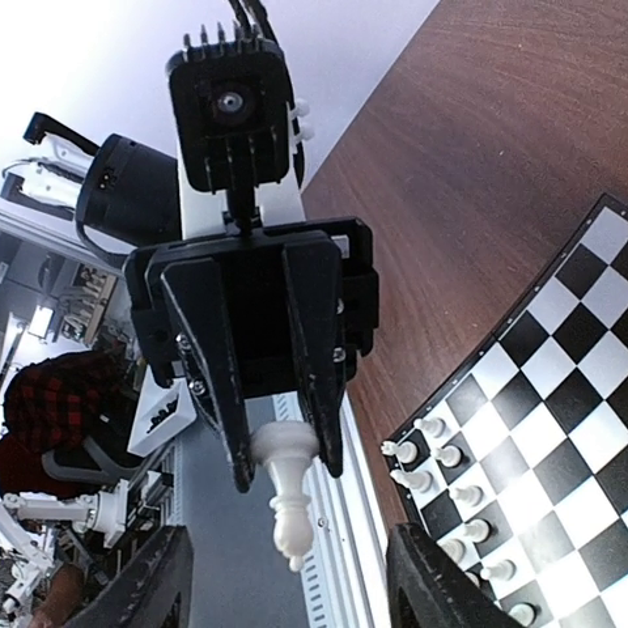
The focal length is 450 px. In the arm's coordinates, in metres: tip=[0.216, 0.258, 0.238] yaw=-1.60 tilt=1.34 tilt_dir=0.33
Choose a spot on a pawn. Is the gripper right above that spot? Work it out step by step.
Pawn: at (501, 569)
Going straight down, the gripper lands at: (298, 549)
Gap right in the image ≈ -0.065 m (measured in the arm's xy plane; from this camera angle, the point appears right of the landing spot)
Gap up in the image ≈ 0.007 m (measured in the arm's xy plane; from this camera angle, the point appears below the landing spot)
Image right, in the arm's axes = (cos(yaw), sin(yaw)) = (cos(-1.60), sin(-1.60)) = (-0.029, -1.000)
Image up, in the arm's axes = (-sin(yaw), cos(yaw)) = (1.000, -0.029)
Move = gap right × image right + gap up × image up = -0.065 × (-0.029, -1.000) + 0.007 × (1.000, -0.029) = (0.009, 0.065) m
Goal = tip + move = (0.216, 0.258) + (0.009, 0.065) = (0.225, 0.323) m
Length of the move = √(0.009² + 0.065²) = 0.066 m
Lined up (within 0.02 m)? 0.066 ≥ 0.02, so no
